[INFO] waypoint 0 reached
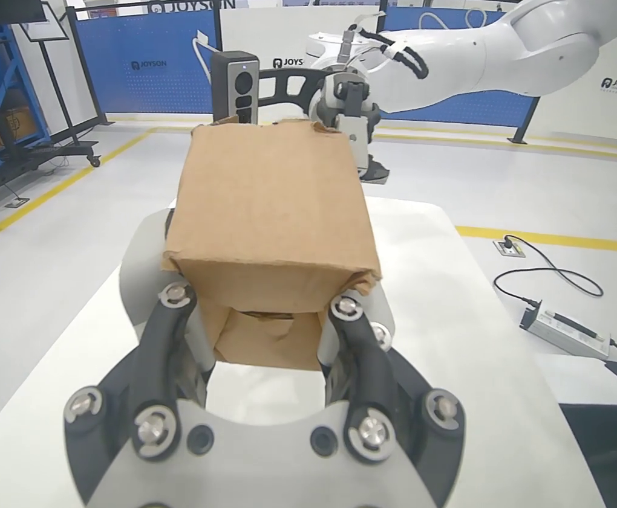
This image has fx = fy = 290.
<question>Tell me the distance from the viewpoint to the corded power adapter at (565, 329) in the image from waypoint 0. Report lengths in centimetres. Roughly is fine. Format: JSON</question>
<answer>{"result_cm": 113}</answer>
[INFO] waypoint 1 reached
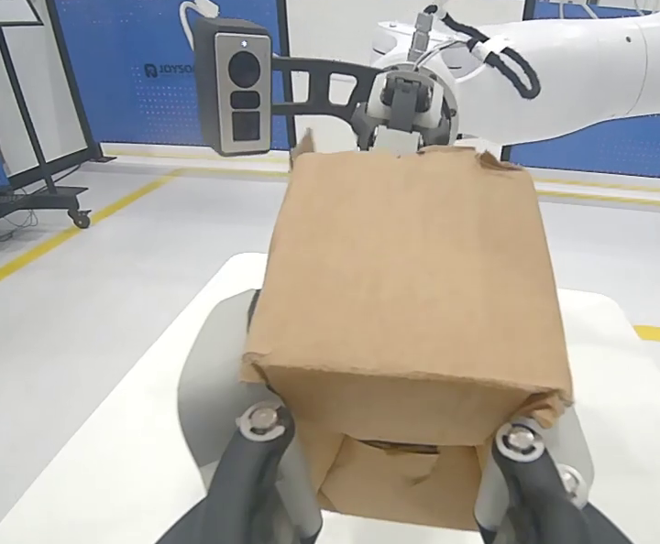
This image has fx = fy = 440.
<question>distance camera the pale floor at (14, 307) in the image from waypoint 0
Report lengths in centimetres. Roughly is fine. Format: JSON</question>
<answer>{"result_cm": 101}</answer>
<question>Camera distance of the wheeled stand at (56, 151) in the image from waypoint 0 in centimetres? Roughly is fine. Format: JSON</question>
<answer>{"result_cm": 187}</answer>
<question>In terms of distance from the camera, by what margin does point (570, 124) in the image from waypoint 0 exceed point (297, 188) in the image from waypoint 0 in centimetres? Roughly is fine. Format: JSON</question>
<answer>{"result_cm": 282}</answer>
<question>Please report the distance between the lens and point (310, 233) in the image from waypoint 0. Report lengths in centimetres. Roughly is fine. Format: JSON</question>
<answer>{"result_cm": 9}</answer>
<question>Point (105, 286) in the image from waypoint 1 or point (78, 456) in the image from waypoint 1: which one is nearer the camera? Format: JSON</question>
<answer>{"result": "point (78, 456) in the image from waypoint 1"}</answer>
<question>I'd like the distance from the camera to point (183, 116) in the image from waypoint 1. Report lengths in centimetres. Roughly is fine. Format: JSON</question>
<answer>{"result_cm": 332}</answer>
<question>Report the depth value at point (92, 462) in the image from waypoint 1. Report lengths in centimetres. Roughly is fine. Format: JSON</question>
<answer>{"result_cm": 37}</answer>
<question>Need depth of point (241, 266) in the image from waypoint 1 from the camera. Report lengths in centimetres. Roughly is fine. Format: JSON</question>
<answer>{"result_cm": 69}</answer>
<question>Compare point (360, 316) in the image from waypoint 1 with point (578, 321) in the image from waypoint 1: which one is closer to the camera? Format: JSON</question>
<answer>{"result": "point (360, 316) in the image from waypoint 1"}</answer>
